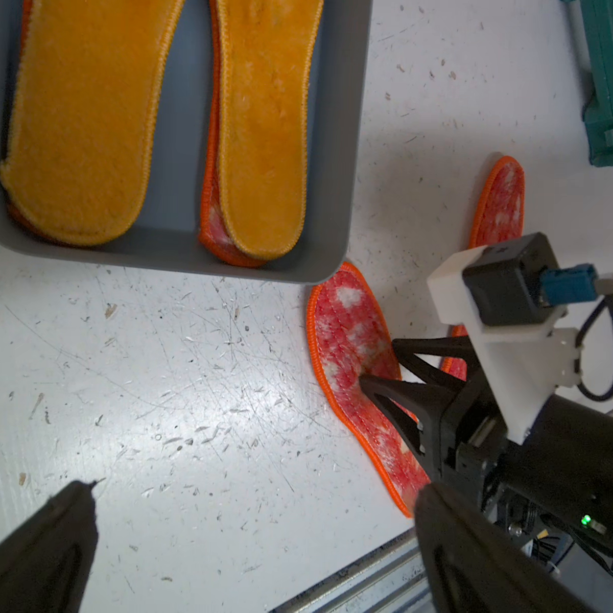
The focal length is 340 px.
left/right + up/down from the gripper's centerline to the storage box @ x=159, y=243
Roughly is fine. left by 6cm and up by 3cm
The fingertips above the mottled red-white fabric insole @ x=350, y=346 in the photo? no
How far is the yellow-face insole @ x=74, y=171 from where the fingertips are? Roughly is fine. approx. 16cm
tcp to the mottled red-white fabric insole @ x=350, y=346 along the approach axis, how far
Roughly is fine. approx. 16cm
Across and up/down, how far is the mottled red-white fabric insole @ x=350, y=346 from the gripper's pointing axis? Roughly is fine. right by 7cm and down by 6cm
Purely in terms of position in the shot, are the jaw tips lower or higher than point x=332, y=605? higher
